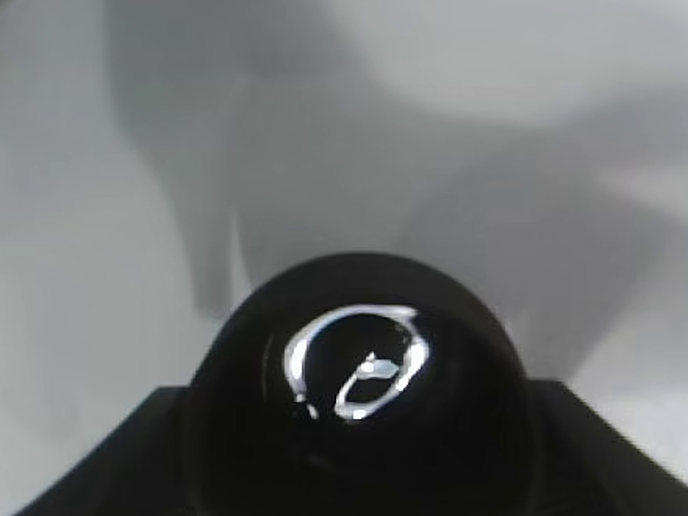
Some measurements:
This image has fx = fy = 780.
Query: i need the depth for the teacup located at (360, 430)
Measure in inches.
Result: Around 5.3 inches
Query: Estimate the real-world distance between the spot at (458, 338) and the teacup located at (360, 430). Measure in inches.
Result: Around 0.9 inches
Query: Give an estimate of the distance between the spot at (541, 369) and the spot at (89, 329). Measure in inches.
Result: Around 3.5 inches
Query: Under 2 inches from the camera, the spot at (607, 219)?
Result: No
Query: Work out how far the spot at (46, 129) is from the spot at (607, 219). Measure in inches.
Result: Around 4.2 inches
